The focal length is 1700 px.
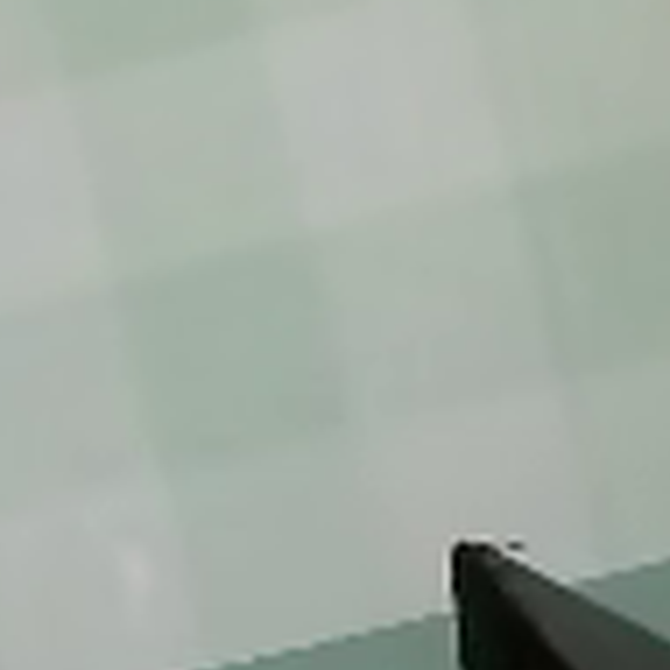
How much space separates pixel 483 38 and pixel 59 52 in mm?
80

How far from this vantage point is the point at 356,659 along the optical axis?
32.9 cm

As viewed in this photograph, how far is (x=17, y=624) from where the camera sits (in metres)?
0.325

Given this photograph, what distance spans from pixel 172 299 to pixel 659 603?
0.360 ft

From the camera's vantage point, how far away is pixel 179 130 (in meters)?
0.321

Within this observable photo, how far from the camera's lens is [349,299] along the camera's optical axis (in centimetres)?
32.5

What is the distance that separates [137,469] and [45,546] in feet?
0.077

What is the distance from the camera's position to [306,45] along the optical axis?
0.321 metres

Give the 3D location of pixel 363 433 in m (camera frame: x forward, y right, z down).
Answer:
(0.327, 0.005, 0.019)

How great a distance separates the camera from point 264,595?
0.327 m

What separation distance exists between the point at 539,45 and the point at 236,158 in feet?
0.199

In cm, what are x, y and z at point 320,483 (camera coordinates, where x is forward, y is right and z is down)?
(32.7, -0.3, 2.8)

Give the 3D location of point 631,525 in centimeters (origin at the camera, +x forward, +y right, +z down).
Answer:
(33.1, 5.6, 3.6)

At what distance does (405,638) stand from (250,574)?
32 millimetres

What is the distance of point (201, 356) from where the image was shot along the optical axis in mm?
324

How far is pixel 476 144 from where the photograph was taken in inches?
12.79

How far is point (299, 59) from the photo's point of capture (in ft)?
1.055

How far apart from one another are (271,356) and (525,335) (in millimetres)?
48
